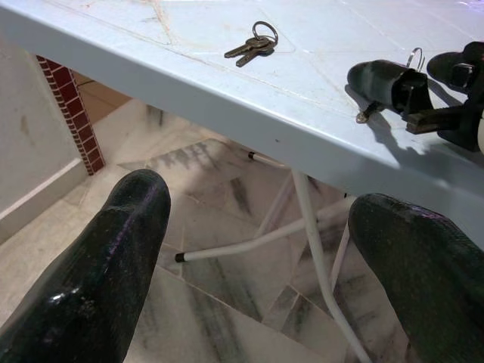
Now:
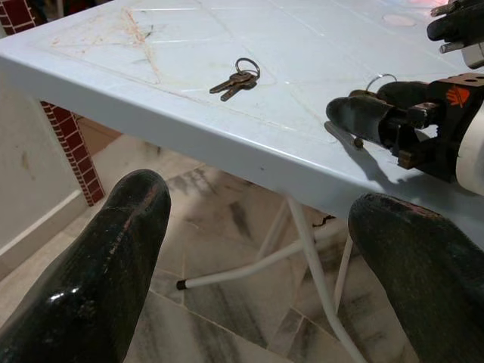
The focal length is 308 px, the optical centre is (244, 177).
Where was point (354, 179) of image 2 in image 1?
[376, 156]
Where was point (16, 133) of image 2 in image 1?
[14, 96]
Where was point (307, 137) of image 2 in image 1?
[327, 109]
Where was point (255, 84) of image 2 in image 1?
[272, 50]
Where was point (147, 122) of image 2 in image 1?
[156, 85]
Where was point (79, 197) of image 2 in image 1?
[79, 165]
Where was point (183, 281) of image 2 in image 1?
[182, 254]
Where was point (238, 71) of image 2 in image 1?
[255, 36]
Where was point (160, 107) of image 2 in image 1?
[172, 70]
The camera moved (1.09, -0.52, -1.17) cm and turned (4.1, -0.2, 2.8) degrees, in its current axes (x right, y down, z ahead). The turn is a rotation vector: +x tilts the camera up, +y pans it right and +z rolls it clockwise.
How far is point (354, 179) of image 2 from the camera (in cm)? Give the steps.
Same point in image 1: (376, 156)
Lens distortion: small
Without the rotation = (376, 156) rotated by (-4.1, 0.2, -2.8) degrees = (376, 172)
Shift in x = 376 − 354 = 22 px
Pixels from centre = 376 − 244 = 132 px
Depth = (focal length × move right − pixels from centre × move ahead) ÷ shift = (308 × 1.09 − 132 × (-1.17)) ÷ 22 = (335.72 − (-154.44)) ÷ 22 = 490.16 ÷ 22 = 22.3 cm
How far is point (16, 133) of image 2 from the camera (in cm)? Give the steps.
Same point in image 1: (14, 96)
Lens distortion: small
Without the rotation = (14, 96) rotated by (-4.1, 0.2, -2.8) degrees = (16, 130)
Shift in y = 130 − 133 = -3 px, too small to triangulate
Depth ≈ 78.4 cm
